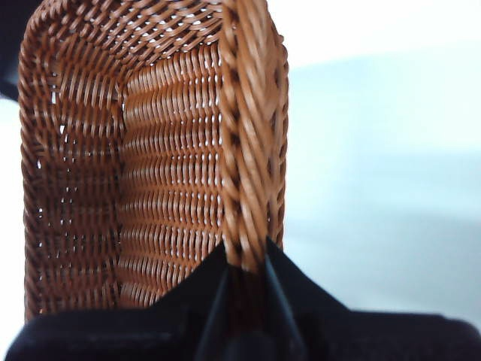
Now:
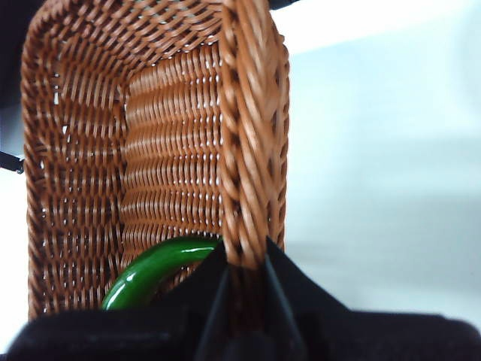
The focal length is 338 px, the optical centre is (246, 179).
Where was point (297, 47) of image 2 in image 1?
[361, 22]
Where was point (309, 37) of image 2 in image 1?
[375, 13]
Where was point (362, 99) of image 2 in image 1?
[430, 87]
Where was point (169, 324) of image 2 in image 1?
on the gripper
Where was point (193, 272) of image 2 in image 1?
on the gripper
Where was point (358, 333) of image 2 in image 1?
on the gripper
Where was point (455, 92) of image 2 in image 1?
out of view
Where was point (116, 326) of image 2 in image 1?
on the gripper
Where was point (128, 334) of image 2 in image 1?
on the gripper
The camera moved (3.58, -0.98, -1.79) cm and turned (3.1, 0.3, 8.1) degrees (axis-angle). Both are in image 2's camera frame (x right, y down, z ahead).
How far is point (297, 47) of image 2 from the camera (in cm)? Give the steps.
Match in image 1: (361, 22)
Lens distortion: small
Corrected for the turn = (361, 22) rotated by (-3.1, -0.3, -8.1) degrees = (335, 30)
Parallax in x = 335 − 297 = 38 px
Pixels from centre = 335 − 246 = 89 px
Depth = (focal length × move right − pixels from centre × move ahead) / parallax = (338 × 3.58 − 89 × (-1.79)) / 38 = (1210.04 − (-159.31)) / 38 = 1369.35 / 38 = 36.0 cm
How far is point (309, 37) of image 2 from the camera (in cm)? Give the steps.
Match in image 1: (375, 13)
Lens distortion: small
Corrected for the turn = (375, 13) rotated by (-3.1, -0.3, -8.1) degrees = (347, 20)
Parallax in x = 347 − 309 = 38 px
Pixels from centre = 347 − 246 = 101 px
Depth = (focal length × move right − pixels from centre × move ahead) / parallax = (338 × 3.58 − 101 × (-1.79)) / 38 = (1210.04 − (-180.79)) / 38 = 1390.83 / 38 = 36.6 cm
